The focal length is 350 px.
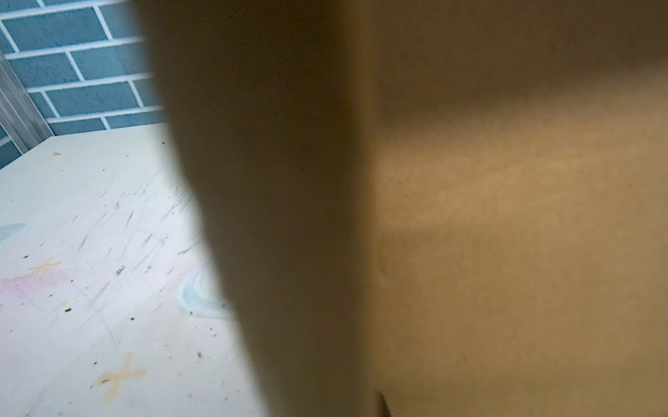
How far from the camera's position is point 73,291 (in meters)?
0.241

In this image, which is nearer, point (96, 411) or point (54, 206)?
point (96, 411)

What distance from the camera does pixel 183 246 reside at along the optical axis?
0.257 m

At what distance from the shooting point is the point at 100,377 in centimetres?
18.5

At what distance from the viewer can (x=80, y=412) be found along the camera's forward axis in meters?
0.172

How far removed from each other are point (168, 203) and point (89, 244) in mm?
61

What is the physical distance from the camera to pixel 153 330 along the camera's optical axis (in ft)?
0.666

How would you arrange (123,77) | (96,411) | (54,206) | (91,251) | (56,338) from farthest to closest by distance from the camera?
(123,77), (54,206), (91,251), (56,338), (96,411)

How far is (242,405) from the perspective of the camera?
160mm

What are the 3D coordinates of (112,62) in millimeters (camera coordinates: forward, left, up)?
(473, 288, 179)

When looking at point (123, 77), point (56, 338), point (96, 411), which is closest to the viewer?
point (96, 411)

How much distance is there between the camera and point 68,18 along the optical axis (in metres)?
0.445

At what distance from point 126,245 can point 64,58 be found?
0.348m

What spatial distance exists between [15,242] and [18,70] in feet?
1.024

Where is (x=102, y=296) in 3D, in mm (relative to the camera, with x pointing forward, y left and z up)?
(232, 147, -52)

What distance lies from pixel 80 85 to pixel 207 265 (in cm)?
41.0

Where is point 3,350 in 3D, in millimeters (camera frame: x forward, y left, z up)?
(211, 189, -76)

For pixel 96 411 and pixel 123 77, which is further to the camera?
pixel 123 77

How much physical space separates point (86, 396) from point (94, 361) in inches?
0.78

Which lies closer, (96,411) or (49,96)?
(96,411)

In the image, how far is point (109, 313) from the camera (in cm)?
21.9

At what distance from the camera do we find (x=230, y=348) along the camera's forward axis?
184mm
